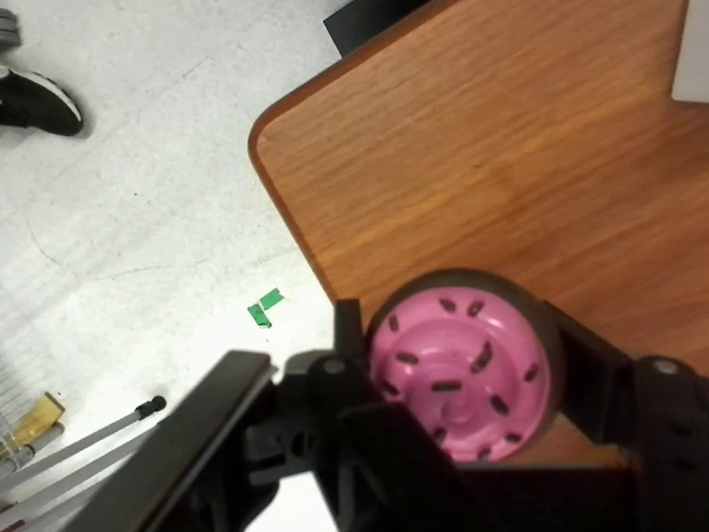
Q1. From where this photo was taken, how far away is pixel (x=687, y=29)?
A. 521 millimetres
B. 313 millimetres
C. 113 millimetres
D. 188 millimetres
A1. D. 188 millimetres

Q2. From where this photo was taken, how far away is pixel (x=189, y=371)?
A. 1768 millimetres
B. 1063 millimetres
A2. B. 1063 millimetres

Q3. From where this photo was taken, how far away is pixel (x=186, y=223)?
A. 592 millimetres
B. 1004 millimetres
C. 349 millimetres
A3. B. 1004 millimetres

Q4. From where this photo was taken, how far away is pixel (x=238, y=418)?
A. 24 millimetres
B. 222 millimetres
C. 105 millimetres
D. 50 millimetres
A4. C. 105 millimetres

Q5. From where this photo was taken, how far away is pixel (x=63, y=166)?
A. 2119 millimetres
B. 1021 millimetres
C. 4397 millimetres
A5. B. 1021 millimetres

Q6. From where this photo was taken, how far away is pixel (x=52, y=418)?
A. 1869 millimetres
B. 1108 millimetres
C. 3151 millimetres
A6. B. 1108 millimetres

